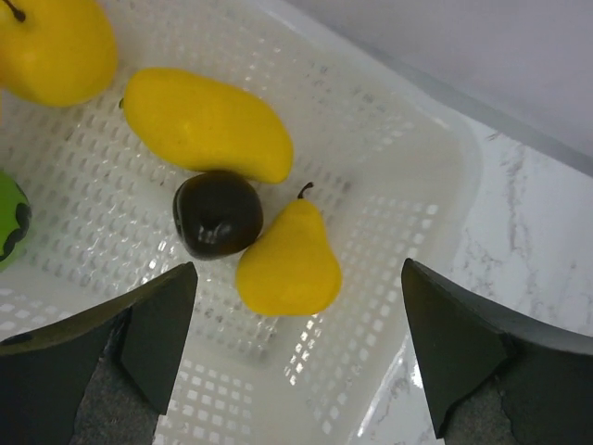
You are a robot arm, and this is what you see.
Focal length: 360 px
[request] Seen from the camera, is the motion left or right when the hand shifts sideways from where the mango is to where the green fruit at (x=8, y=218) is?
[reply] left
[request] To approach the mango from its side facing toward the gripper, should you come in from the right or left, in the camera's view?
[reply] right
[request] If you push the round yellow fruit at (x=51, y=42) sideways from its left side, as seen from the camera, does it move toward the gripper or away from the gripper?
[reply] toward the gripper
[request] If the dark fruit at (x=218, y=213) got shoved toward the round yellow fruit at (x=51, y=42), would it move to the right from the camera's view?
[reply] no
